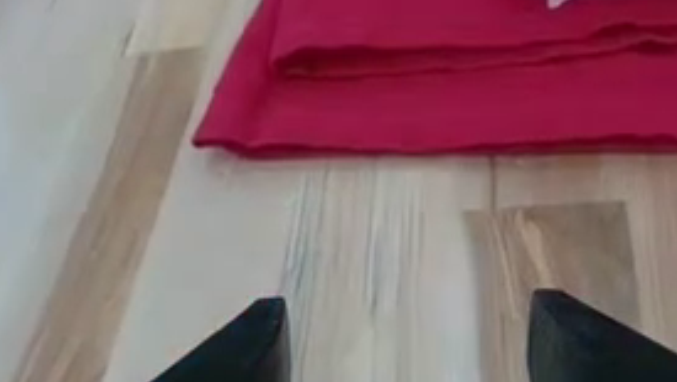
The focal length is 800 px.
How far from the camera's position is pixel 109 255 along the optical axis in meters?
0.23

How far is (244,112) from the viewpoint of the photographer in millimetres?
247

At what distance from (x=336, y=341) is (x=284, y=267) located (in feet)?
0.09

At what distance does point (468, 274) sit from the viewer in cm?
19.6

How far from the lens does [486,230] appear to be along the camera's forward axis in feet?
0.67

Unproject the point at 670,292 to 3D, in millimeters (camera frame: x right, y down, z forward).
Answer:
(75, 23, 179)

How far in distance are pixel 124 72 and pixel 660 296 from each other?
0.655ft

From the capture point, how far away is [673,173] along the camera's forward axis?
19.9 cm

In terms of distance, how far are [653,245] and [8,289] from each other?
17.9cm

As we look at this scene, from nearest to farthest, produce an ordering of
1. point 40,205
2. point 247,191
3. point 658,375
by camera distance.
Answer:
point 658,375 < point 247,191 < point 40,205

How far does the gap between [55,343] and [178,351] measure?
0.128 ft

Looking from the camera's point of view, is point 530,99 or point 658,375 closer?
point 658,375

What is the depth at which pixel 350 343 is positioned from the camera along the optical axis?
7.58 inches

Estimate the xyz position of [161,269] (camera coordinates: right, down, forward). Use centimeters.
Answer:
(-5.0, 2.2, 22.4)

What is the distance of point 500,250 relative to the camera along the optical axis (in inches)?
7.82

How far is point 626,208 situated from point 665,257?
17mm

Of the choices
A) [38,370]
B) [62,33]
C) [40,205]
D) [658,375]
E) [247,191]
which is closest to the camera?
[658,375]

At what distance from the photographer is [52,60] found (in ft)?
1.02

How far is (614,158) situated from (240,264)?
0.337ft

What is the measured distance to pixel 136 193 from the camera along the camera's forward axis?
0.25 meters

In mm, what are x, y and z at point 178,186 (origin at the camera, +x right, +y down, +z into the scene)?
(-49, -2, 244)

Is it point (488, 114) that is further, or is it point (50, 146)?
point (50, 146)

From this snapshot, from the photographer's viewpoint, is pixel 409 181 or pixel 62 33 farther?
pixel 62 33
